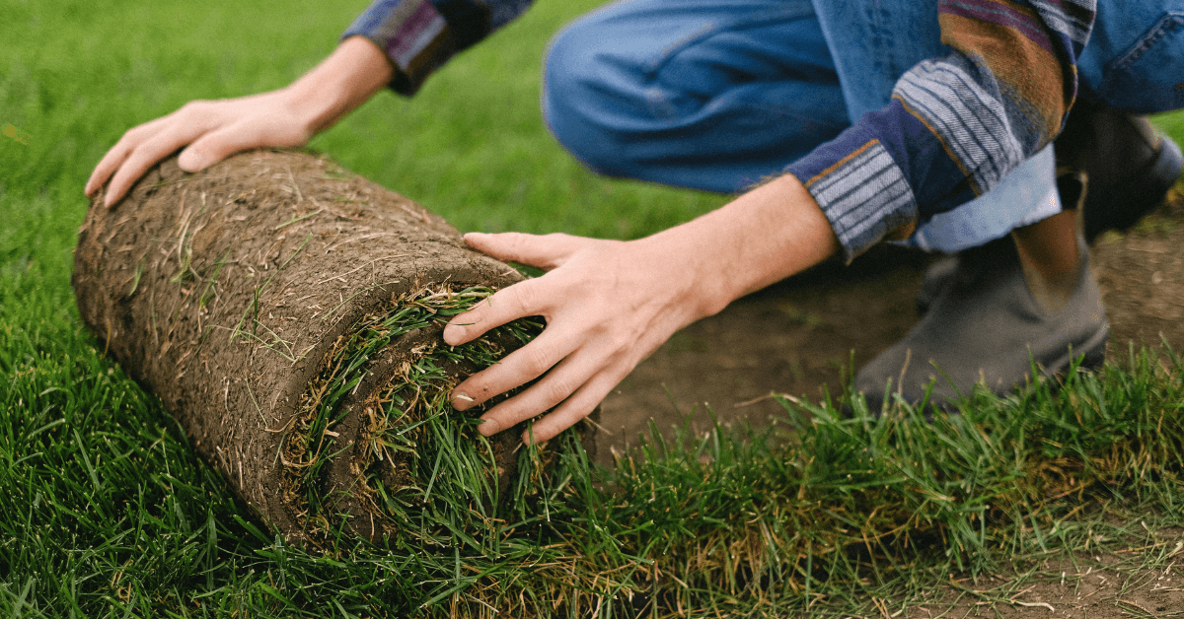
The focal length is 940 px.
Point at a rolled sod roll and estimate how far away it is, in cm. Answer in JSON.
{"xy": [310, 342], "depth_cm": 63.4}
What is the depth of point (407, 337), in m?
0.651
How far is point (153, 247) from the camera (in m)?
0.798
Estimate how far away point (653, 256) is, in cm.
67.8
